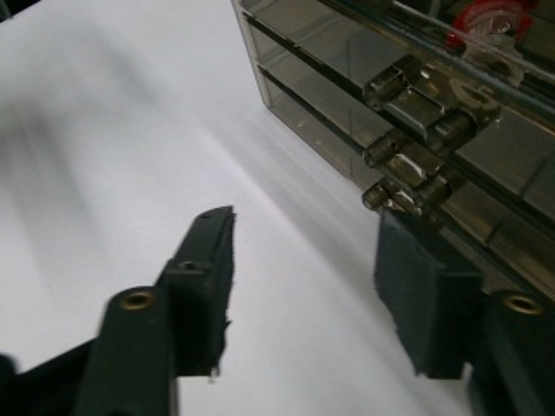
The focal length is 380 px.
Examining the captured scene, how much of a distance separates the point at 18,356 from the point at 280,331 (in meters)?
0.14

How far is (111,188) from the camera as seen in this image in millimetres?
241

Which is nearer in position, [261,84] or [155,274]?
[155,274]

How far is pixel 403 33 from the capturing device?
105 millimetres

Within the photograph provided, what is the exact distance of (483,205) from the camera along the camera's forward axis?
12.5cm

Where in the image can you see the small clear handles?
[451,129]

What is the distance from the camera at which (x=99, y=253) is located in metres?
0.22

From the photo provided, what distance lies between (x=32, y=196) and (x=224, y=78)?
0.16 meters

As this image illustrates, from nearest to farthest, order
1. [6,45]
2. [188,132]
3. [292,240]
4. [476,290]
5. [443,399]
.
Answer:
[476,290] < [443,399] < [292,240] < [188,132] < [6,45]

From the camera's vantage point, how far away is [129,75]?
29.5 centimetres

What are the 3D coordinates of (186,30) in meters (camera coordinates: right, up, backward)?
(-0.075, 0.146, -0.307)

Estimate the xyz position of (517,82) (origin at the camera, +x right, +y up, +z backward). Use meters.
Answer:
(0.055, 0.029, -0.088)

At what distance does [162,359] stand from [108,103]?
0.902 feet

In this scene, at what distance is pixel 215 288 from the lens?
74 millimetres

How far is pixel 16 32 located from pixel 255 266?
371 millimetres

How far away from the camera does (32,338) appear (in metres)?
0.20

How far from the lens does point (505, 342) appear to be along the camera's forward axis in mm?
59

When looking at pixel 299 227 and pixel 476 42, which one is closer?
pixel 476 42
